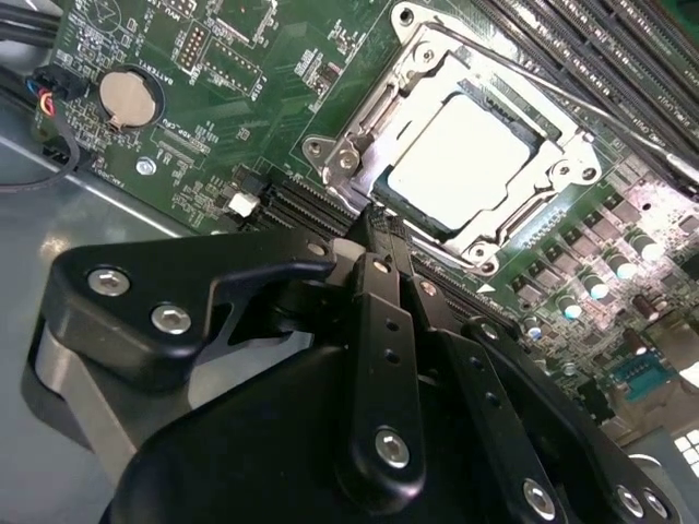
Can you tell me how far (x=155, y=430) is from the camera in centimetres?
6.3

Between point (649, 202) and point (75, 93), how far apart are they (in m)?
0.226

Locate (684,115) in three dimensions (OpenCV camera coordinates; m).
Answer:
(0.123, -0.053, 0.156)

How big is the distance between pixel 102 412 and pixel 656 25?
0.612ft

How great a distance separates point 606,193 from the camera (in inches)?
6.90

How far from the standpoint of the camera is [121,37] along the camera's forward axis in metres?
0.150

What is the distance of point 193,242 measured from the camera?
9.0cm

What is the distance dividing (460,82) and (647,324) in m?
0.156

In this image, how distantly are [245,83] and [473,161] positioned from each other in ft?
0.291

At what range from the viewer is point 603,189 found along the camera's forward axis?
0.571 ft

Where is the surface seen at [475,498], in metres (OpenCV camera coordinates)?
(0.020, 0.038, 0.068)

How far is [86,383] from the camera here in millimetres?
67

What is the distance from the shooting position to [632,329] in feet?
0.698

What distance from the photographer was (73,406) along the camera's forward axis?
2.77 inches

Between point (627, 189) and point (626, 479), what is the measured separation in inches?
5.14

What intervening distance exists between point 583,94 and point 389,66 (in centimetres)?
7.1

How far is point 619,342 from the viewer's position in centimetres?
21.9

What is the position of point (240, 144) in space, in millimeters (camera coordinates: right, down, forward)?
(-42, -45, 169)

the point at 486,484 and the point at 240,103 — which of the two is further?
the point at 240,103

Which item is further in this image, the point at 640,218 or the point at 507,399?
the point at 640,218

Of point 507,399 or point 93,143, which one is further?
point 93,143

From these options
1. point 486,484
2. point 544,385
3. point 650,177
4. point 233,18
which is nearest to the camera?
point 486,484

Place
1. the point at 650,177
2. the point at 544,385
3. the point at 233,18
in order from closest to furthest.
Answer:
1. the point at 544,385
2. the point at 233,18
3. the point at 650,177
